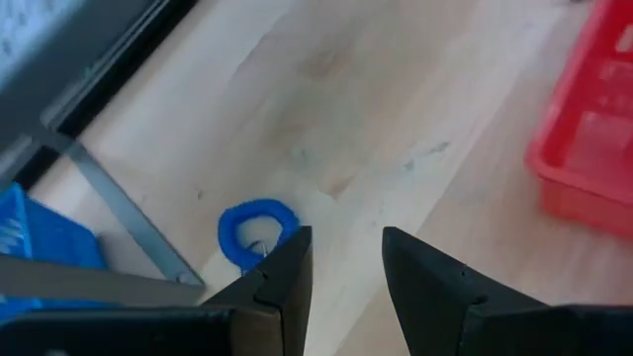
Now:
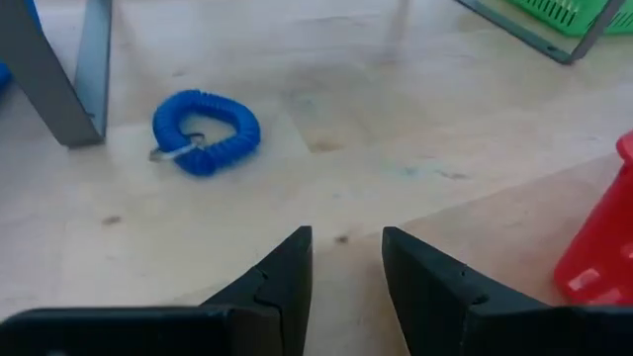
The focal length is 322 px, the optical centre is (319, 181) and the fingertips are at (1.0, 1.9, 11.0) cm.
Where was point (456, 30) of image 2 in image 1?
out of view
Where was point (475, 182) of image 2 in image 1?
[457, 144]
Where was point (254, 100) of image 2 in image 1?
[268, 182]
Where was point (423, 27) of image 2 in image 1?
[332, 14]
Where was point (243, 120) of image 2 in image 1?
[277, 212]
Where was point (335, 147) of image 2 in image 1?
[347, 182]
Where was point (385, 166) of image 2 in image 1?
[389, 175]
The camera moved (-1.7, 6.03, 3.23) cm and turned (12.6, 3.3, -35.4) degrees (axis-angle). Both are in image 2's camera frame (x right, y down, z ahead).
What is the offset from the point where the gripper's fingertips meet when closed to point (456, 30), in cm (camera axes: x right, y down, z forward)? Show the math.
Match in image 1: out of view, so can't triangulate
Depth: about 25.0 cm
Right of the camera: about 10.8 cm
Down from the camera: about -11.9 cm
From the fingertips = (right, down, depth) - fingertips = (10.8, -11.9, 25.0) - (1.0, 1.9, 11.0) = (9.8, -13.8, 14.0) cm
If I closed now, would that point be between the fingertips? no
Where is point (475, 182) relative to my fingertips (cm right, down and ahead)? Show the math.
Match in image 1: (457, 144)
Lens distortion: small
Without the rotation = (457, 144) rotated by (-12.6, -3.3, 35.4) degrees = (415, 293)
Parallax in y = 293 - 182 = 111 px
Pixels from centre = 293 - 181 = 112 px
Depth = (focal length * move down - pixels from centre * move ahead) / parallax = (322 * 6.03 - 112 * 3.23) / 111 = (1941.66 - 361.76) / 111 = 1579.9 / 111 = 14.2 cm
Right of the camera = (x - centre x) * depth / focal length = (475 - 319) * 14.2 / 322 = 6.9 cm
Down from the camera = (y - centre y) * depth / focal length = (182 - 181) * 14.2 / 322 = 0.0 cm
From the fingertips = (right, down, depth) - fingertips = (6.9, 0.0, 14.2) - (1.0, 1.9, 11.0) = (5.9, -1.9, 3.2) cm
If I closed now, would that point be between the fingertips? no
